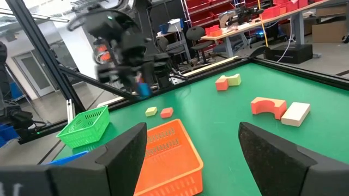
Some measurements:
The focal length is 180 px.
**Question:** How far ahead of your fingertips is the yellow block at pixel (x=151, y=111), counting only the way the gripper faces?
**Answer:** about 398 millimetres

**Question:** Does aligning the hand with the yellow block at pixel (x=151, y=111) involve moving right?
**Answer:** no

